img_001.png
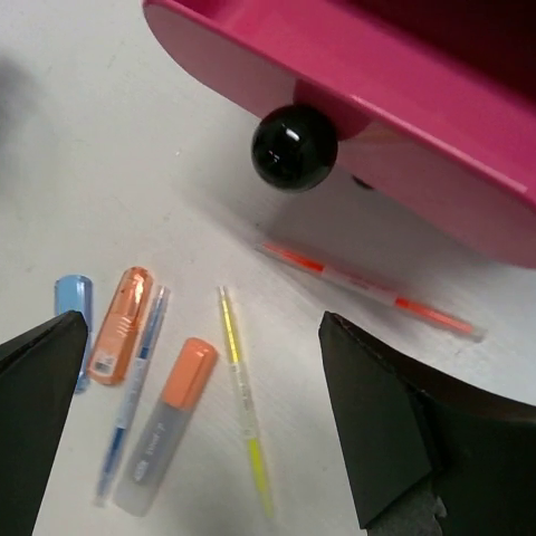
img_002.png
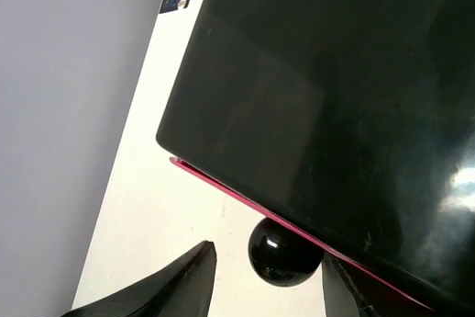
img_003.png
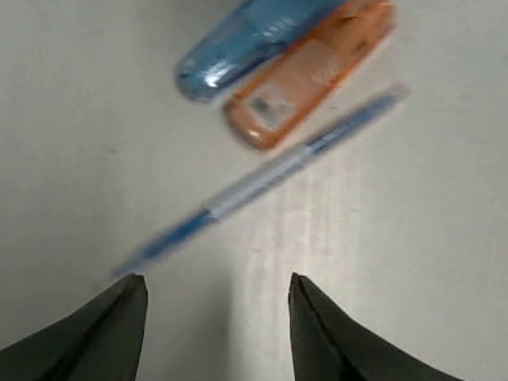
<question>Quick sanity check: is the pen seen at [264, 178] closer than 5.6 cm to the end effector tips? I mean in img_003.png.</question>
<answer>No.</answer>
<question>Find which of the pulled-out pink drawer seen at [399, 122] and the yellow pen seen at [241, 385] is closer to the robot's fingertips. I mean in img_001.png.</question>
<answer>The pulled-out pink drawer.</answer>
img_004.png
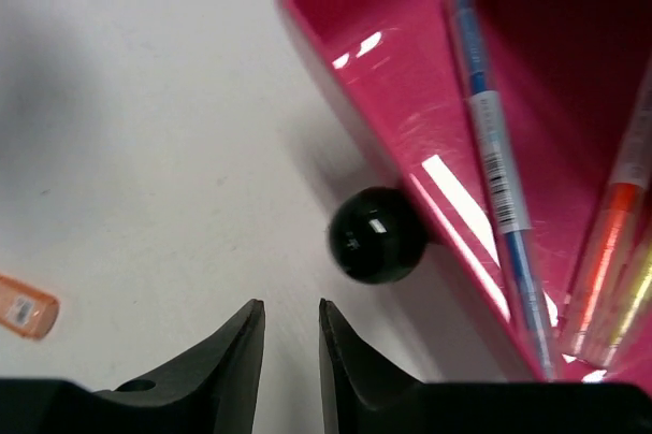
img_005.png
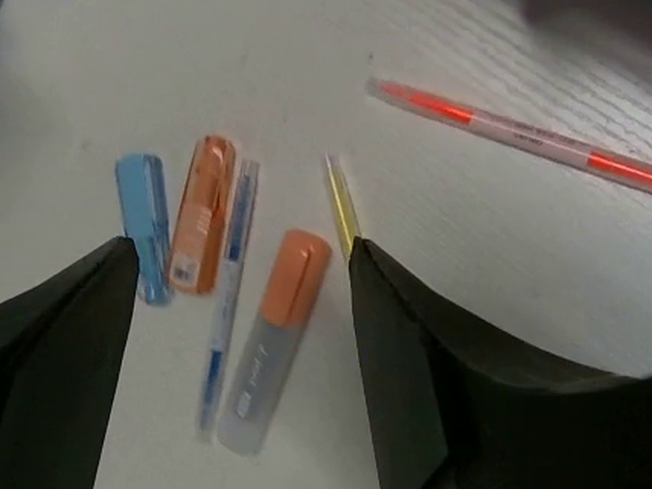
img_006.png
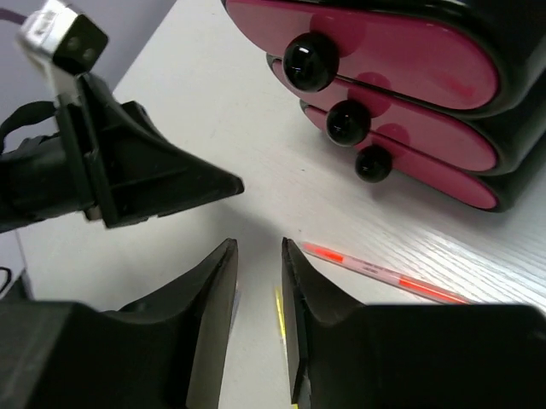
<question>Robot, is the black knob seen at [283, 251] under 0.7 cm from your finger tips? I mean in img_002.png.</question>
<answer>No.</answer>
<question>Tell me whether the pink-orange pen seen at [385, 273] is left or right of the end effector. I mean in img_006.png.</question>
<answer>Right.</answer>
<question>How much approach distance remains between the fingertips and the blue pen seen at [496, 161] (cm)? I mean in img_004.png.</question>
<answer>3.1 cm.</answer>
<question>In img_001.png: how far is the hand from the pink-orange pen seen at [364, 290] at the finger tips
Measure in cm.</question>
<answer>16.3 cm.</answer>
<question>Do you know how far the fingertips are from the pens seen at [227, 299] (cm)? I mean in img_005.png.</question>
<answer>17.3 cm.</answer>
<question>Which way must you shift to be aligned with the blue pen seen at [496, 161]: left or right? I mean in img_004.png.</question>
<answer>Right.</answer>
